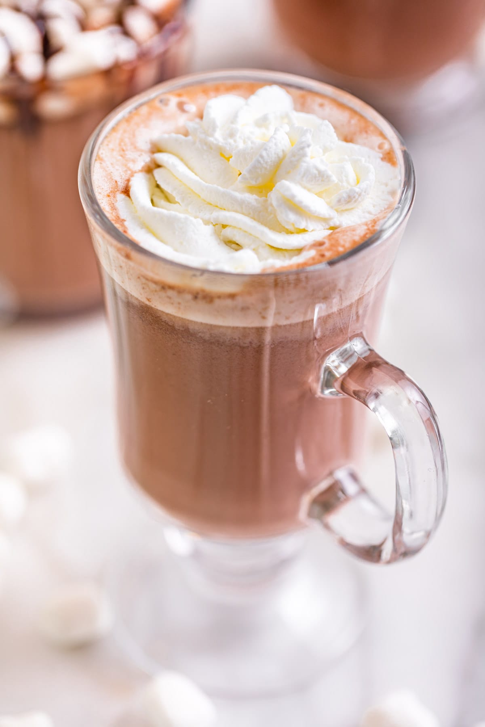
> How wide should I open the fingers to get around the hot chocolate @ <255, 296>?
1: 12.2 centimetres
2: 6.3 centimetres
2: 6.3 centimetres
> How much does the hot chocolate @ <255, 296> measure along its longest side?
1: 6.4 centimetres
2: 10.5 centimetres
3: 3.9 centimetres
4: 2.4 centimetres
2: 10.5 centimetres
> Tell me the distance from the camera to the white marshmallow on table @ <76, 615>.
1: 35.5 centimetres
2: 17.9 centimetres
1: 35.5 centimetres
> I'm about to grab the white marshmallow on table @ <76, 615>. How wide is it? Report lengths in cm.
2.0 centimetres
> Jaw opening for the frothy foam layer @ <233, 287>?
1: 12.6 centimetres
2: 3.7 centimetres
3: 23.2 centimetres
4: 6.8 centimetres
4: 6.8 centimetres
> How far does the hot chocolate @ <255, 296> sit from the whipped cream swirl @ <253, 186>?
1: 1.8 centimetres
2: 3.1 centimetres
2: 3.1 centimetres
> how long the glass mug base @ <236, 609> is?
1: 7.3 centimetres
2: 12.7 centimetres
1: 7.3 centimetres
